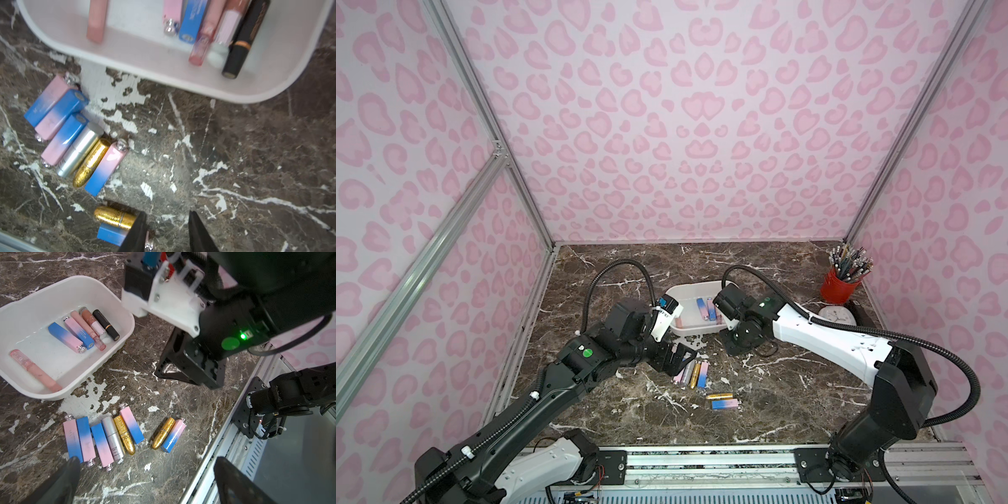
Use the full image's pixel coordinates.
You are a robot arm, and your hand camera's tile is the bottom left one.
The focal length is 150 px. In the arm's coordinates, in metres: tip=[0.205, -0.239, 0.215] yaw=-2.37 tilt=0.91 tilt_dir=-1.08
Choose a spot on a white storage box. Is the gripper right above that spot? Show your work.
White storage box: at (12, 305)
Going straight down, the gripper lands at: (111, 452)
Error right in the picture ~ -0.186 m
Error up in the picture ~ 0.210 m
Picture right, in the arm's axes = (cos(yaw), sin(yaw)) = (cos(-2.37), sin(-2.37)) = (-0.717, -0.697)
Picture up, in the arm's axes = (-sin(yaw), cos(yaw)) = (0.697, -0.717)
Move = error right * picture right + error up * picture up = -0.186 * (-0.717, -0.697) + 0.210 * (0.697, -0.717) = (0.280, -0.021) m
Goal = tip + move = (0.205, -0.239) + (0.280, -0.021) = (0.485, -0.260) m
Distance to move = sqrt(0.280**2 + (-0.021)**2) = 0.281 m
Lined up (within 0.02 m)? 0.281 >= 0.02, so no
